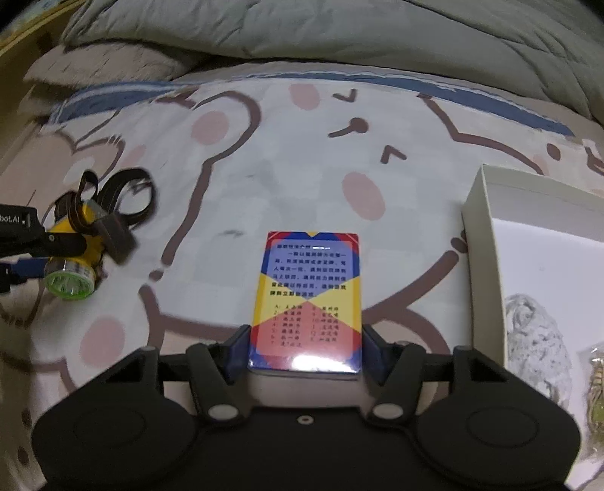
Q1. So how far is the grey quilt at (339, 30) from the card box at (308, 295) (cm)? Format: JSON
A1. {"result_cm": 42.6}

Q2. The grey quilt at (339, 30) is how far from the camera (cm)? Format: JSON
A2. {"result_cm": 32.6}

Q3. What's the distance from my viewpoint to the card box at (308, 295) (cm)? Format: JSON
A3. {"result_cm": 13.6}

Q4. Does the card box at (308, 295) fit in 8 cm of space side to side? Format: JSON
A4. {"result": true}

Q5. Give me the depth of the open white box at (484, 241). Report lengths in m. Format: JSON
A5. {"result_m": 0.145}

